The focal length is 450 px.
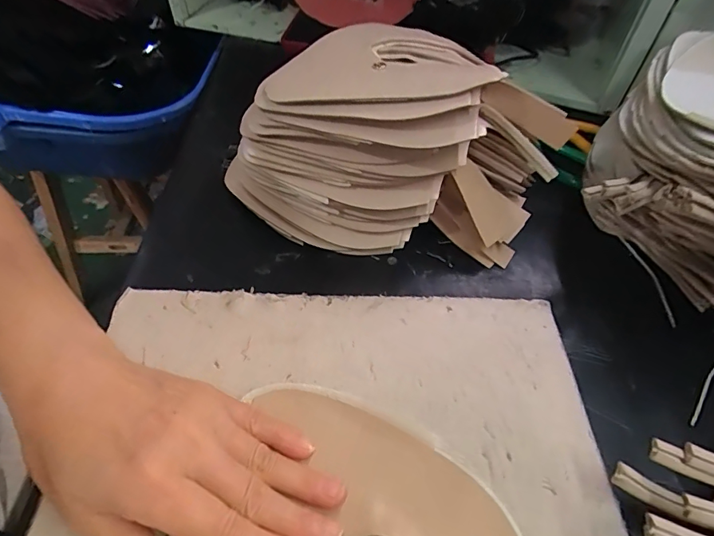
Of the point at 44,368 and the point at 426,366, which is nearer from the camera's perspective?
the point at 44,368

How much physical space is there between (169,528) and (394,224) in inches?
9.58

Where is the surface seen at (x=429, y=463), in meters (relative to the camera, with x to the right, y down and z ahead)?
(0.038, 0.102, 0.233)

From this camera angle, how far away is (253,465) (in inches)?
8.59

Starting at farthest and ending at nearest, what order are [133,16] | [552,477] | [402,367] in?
[133,16], [402,367], [552,477]

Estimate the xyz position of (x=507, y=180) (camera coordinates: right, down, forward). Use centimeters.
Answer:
(12.8, -7.4, 38.1)

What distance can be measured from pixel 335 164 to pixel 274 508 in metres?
0.221

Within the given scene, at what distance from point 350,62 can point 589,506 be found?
353 mm

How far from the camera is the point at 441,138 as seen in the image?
0.293 metres

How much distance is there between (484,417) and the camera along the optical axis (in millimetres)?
261

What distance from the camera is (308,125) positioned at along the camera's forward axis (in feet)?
1.028

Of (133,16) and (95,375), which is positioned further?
(133,16)

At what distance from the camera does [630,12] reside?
1.960 feet

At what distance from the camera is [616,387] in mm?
309

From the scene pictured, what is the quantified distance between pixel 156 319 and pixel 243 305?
0.056m

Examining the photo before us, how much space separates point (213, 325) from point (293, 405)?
0.261ft

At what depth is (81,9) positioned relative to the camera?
587 millimetres

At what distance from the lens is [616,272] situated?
38.7 centimetres

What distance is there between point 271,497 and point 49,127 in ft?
1.912

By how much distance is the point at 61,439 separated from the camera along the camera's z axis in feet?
0.628

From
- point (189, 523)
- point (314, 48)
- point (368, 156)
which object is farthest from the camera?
point (314, 48)

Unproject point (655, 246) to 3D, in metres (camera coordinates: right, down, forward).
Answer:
(0.237, -0.017, 0.357)

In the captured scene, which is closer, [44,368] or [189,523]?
[189,523]
